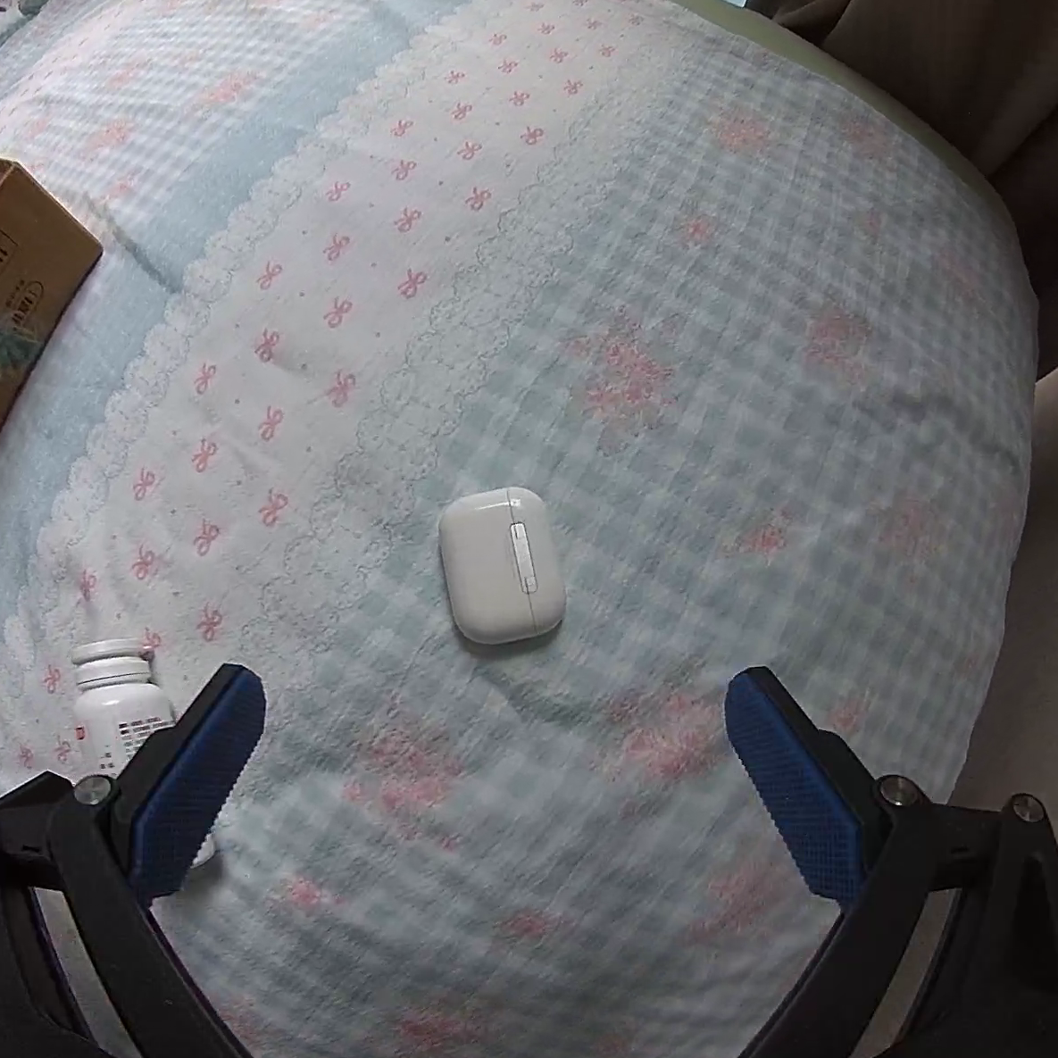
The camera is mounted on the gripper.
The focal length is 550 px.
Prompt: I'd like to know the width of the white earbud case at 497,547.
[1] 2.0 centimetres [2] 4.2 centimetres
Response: [2] 4.2 centimetres

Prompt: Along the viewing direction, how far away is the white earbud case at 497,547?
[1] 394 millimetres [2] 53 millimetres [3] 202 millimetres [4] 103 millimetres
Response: [3] 202 millimetres

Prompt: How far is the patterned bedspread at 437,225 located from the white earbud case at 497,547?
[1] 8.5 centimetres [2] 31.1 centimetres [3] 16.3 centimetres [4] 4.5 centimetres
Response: [3] 16.3 centimetres

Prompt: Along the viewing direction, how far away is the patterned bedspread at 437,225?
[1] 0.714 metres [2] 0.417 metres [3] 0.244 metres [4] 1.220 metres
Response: [3] 0.244 metres

